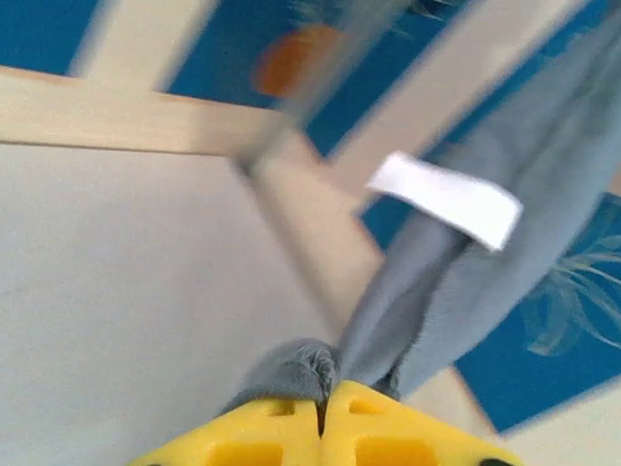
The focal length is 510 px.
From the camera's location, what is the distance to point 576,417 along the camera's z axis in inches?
26.35

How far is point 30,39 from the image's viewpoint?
578mm

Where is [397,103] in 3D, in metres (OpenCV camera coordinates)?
(0.142, -0.212, 0.815)

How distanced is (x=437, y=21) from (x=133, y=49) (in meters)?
0.448

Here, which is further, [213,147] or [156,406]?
[213,147]

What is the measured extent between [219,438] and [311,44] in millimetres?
839

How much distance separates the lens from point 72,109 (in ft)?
2.273

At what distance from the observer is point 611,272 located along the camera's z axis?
630 millimetres

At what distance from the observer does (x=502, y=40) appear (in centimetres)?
70.1

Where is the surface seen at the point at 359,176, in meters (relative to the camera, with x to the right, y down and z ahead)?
(0.084, -0.099, 0.872)

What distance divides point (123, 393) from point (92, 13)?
17.55 inches

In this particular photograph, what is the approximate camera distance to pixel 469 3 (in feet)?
2.388

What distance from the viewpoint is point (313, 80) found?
2.949 ft

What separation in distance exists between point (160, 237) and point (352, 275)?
33.7cm

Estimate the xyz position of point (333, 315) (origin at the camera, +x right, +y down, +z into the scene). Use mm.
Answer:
(41, 148, 907)

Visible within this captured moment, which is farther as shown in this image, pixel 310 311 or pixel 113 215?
pixel 310 311

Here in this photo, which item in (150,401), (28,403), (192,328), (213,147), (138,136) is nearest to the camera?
(28,403)

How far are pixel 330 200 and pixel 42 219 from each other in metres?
0.467

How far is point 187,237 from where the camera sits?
2.583 ft

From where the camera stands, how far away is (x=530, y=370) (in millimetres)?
704

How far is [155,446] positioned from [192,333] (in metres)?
0.158

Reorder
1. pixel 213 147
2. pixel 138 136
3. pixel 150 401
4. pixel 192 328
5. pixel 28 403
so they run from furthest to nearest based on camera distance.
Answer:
pixel 213 147 > pixel 138 136 > pixel 192 328 > pixel 150 401 > pixel 28 403

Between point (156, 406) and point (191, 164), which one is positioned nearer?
point (156, 406)
